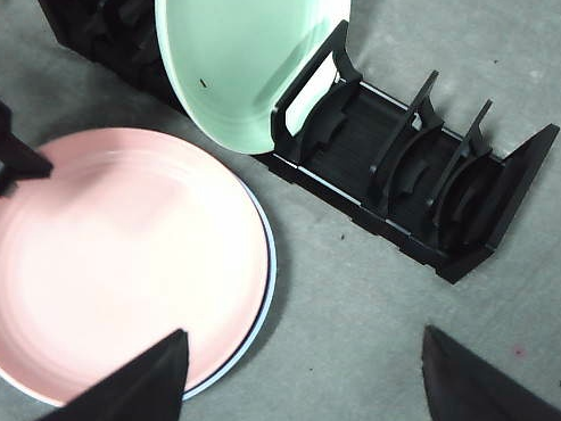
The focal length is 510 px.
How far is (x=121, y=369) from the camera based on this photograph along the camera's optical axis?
0.101 meters

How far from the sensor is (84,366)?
358 millimetres

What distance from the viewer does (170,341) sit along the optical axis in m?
0.113

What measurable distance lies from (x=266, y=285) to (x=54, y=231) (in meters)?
0.165

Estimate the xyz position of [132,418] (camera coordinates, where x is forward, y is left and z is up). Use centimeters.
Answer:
(9.1, 2.6, -3.6)

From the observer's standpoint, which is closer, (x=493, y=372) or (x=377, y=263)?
(x=493, y=372)

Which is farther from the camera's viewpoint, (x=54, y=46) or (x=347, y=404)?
(x=54, y=46)

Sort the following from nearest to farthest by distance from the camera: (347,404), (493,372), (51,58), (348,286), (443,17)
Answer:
(493,372) < (347,404) < (348,286) < (51,58) < (443,17)

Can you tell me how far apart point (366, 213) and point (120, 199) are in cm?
19.3

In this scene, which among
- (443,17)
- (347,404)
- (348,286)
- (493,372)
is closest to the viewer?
(493,372)

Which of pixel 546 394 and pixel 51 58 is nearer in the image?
pixel 546 394

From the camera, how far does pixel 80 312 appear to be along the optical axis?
0.373 m

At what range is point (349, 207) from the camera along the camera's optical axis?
0.411 meters

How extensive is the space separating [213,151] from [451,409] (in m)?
0.361

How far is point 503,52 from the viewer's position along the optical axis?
1.630 ft

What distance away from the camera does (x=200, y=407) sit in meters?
0.358

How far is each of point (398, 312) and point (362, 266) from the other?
0.147 ft

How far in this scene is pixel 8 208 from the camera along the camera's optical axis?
38.7 centimetres

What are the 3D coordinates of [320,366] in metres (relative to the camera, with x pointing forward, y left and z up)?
(0.372, -0.029, -0.115)

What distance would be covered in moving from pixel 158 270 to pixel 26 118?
17.7 cm

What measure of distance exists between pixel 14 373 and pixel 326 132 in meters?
0.287

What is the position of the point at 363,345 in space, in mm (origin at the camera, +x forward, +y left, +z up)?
(380, -62, -101)

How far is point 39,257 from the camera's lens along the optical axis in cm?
38.5
